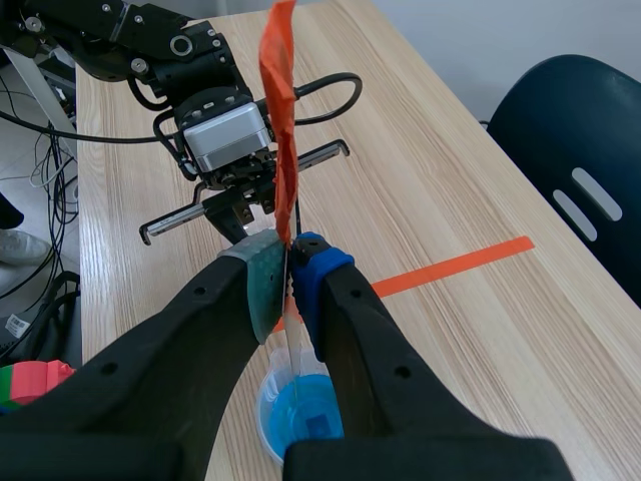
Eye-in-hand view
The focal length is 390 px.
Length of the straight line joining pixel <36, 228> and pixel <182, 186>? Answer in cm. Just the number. 111.5
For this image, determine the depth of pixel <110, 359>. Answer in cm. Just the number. 6.6
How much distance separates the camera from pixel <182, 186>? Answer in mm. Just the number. 530
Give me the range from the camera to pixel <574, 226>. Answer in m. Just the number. 0.653
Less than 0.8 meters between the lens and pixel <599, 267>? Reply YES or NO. YES
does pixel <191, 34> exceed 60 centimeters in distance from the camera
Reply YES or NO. NO
